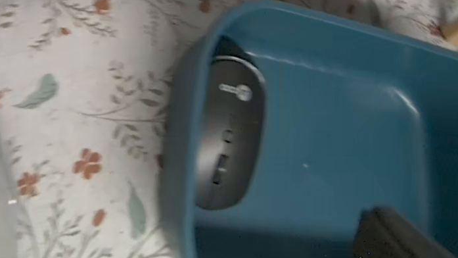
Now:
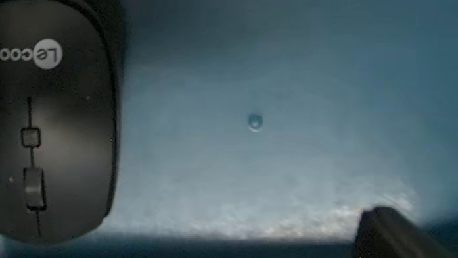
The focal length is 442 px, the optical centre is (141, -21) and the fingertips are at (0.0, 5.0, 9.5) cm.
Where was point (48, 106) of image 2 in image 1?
[239, 121]
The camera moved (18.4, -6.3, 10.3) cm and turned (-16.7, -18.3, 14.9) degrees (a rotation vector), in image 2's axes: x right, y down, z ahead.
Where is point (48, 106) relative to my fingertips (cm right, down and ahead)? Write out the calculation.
Same point in image 1: (239, 121)
Lens distortion: small
Corrected for the turn = (239, 121) rotated by (16.7, 18.3, -14.9) degrees = (417, -54)
Disparity in x = 417 − 48 = 369 px
Pixels from centre = 417 − 141 = 276 px
Depth = (focal length × move right − pixels from centre × move ahead) / disparity = (442 × 18.4 − 276 × 10.3) / 369 = (8132.8 − 2842.8) / 369 = 5290 / 369 = 14.3 cm
Right of the camera ≈ -3.0 cm
Down from the camera ≈ 3.8 cm
Offset = (right, down, depth) − fingertips = (-3.0, 3.8, 14.3) − (0.0, 5.0, 9.5) = (-3.0, -1.2, 4.8) cm
Between the fingers? no
